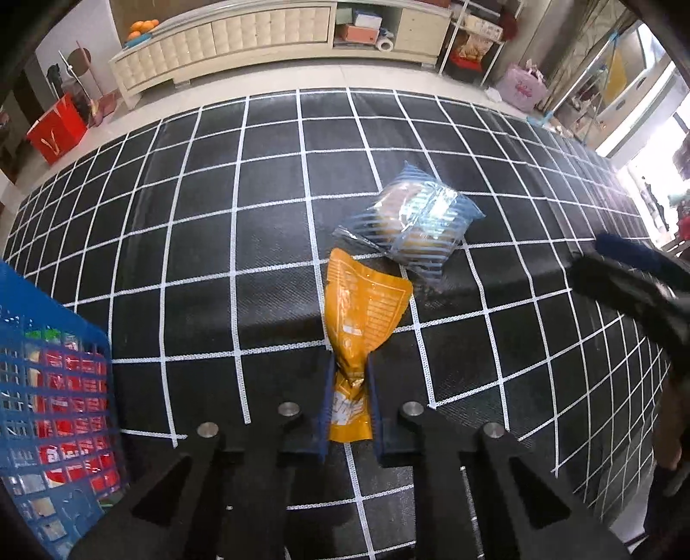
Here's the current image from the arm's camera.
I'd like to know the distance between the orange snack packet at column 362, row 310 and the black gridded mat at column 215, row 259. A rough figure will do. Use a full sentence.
The Euclidean distance from the orange snack packet at column 362, row 310 to the black gridded mat at column 215, row 259 measures 10 cm.
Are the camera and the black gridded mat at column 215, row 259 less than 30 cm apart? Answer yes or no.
Yes
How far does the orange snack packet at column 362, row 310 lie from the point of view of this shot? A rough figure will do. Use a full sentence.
Judging by eye, the orange snack packet at column 362, row 310 is 12 cm from the camera.
